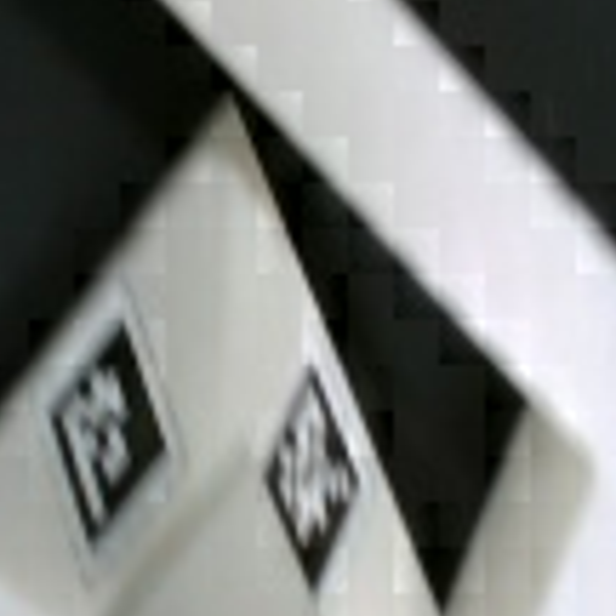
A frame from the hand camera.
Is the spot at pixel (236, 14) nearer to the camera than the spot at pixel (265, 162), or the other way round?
spot at pixel (236, 14)
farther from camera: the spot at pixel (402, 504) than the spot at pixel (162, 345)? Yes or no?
Yes
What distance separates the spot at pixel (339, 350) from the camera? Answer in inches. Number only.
8.1
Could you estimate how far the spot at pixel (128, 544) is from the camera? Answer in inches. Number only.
7.0
